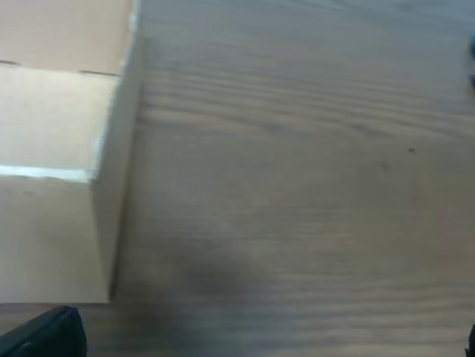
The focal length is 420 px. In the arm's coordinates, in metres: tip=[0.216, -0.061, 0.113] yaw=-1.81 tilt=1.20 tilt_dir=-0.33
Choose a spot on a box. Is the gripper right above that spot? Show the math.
Box: at (0, 48)
Going straight down, the gripper lands: below the picture
Offset right in the picture: about -0.177 m
Offset up in the picture: about 0.231 m
Picture right, in the arm's axes = (cos(yaw), sin(yaw)) = (cos(-1.81), sin(-1.81)) = (-0.237, -0.972)
Picture up, in the arm's axes = (-sin(yaw), cos(yaw)) = (0.972, -0.237)
Move = offset right * picture right + offset up * picture up = -0.177 * (-0.237, -0.972) + 0.231 * (0.972, -0.237) = (0.266, 0.117) m
Goal = tip + move = (0.216, -0.061) + (0.266, 0.117) = (0.482, 0.056) m
Distance to move = sqrt(0.266^2 + 0.117^2) = 0.291 m
Lined up (within 0.02 m)? 0.291 >= 0.02, so no
